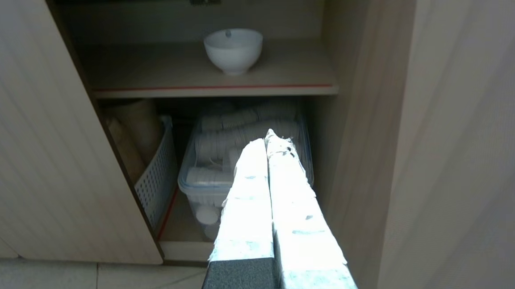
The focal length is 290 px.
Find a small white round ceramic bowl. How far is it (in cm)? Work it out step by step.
Pixel: (228, 51)
Edge pixels: (206, 51), (261, 51)
Apparent span = 261 - 206 = 55 px
Real span: about 10.3 cm
Distance = focal length * real span / apparent span = 290 * 10.3 / 55 = 54.3 cm
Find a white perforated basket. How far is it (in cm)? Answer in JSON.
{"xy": [157, 181], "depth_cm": 78.6}
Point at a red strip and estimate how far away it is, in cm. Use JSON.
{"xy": [167, 215], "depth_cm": 84.5}
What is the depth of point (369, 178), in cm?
37.6
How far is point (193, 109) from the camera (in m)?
0.98
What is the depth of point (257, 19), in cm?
69.6
